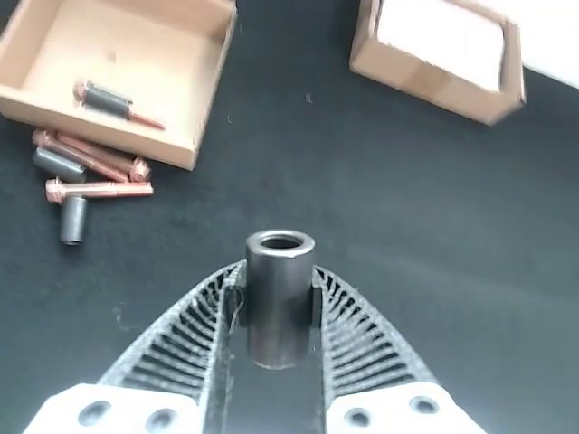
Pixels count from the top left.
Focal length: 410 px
the open cardboard box at pixel [194, 99] distance from lens: 383 millimetres
estimated depth of point [505, 151]: 476 millimetres
sensor-to-dark sleeve at pixel [280, 302] distance: 117 millimetres
the open cardboard box at pixel [194, 99] → the dark sleeve at pixel [280, 302] length: 307 millimetres
spatial distance point [505, 151] to point [45, 373]: 495 millimetres
closest between point [45, 373] and point [498, 183]: Point [45, 373]
closer one (point [416, 233], point [166, 143]): Point [166, 143]
point [415, 340] z-depth: 369 millimetres
